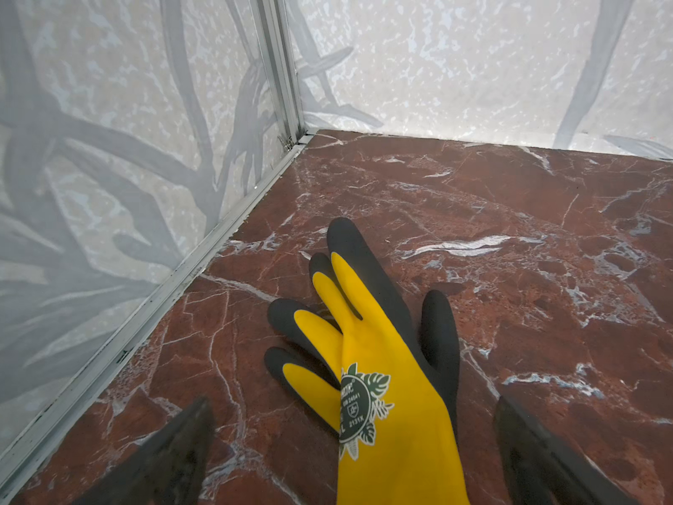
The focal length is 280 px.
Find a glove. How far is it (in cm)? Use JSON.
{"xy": [381, 392], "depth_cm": 13.5}
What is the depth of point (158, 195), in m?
0.293
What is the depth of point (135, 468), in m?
0.065
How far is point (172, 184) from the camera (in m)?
0.305
